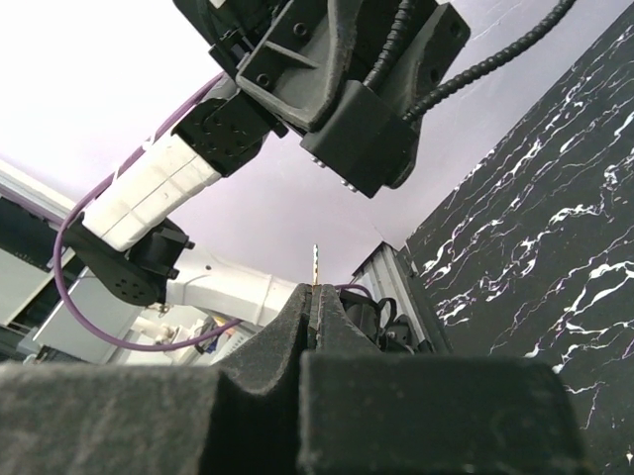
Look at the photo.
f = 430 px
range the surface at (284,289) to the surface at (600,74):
54.1 cm
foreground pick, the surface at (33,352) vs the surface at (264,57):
The surface at (264,57)
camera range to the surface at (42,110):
71.4 cm
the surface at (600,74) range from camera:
59.5 cm
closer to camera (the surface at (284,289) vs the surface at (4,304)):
The surface at (284,289)
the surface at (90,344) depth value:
101.3 cm
